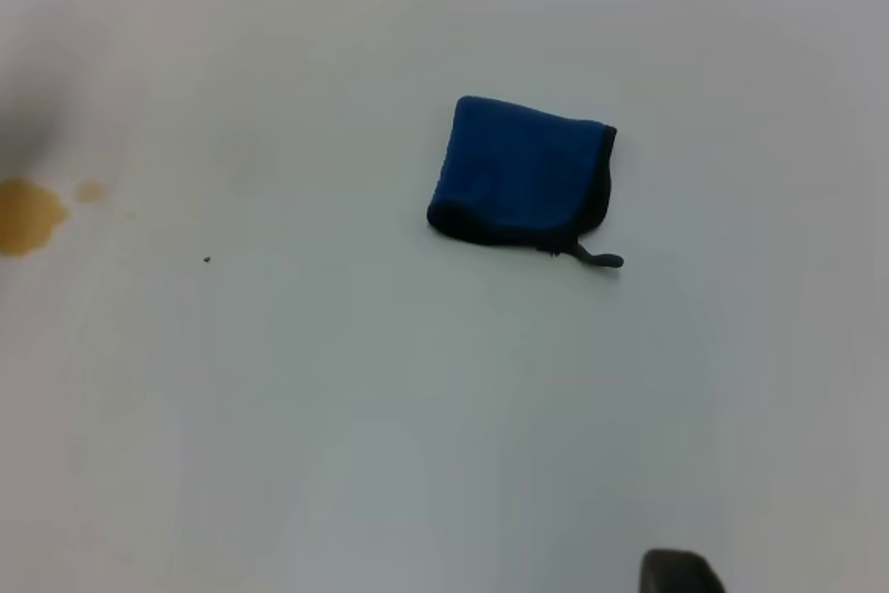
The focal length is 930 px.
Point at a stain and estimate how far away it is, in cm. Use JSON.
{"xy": [16, 216], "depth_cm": 59.9}
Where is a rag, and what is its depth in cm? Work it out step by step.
Position in the image: (518, 174)
Edge pixels: (444, 164), (609, 195)
Apparent size = √((609 − 444)² + (195 − 164)²) = 168 px
Real size ≈ 10.9 cm
Depth = focal length × real size ÷ apparent size = 930 × 10.9 ÷ 168 = 60.3 cm
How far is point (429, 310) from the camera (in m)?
0.567
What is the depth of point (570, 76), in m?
0.680
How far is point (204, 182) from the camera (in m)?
0.618
